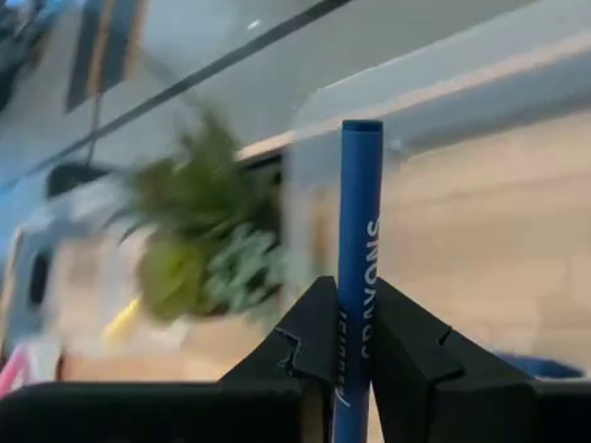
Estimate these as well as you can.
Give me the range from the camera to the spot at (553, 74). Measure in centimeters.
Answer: 17.8 cm
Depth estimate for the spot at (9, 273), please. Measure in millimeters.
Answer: 649 mm
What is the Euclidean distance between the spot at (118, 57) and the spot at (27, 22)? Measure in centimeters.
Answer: 178.7 cm
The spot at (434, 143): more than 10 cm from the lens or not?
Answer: Yes
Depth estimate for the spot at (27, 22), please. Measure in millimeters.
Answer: 3768 mm
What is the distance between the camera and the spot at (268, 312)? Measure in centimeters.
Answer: 25.5 cm
